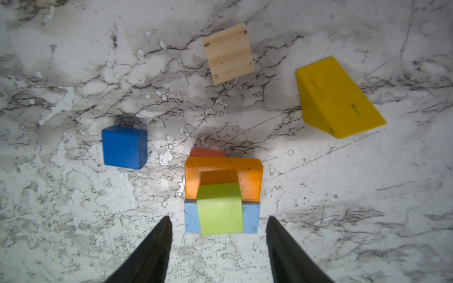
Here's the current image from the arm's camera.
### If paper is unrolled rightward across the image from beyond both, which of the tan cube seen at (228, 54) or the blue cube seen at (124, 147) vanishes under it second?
the tan cube

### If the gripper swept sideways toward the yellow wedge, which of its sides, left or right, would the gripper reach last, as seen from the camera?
right

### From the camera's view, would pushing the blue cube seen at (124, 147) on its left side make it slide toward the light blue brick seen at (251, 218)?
yes

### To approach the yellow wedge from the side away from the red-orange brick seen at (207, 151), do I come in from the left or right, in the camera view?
right

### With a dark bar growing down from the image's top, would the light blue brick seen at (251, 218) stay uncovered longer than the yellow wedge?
yes

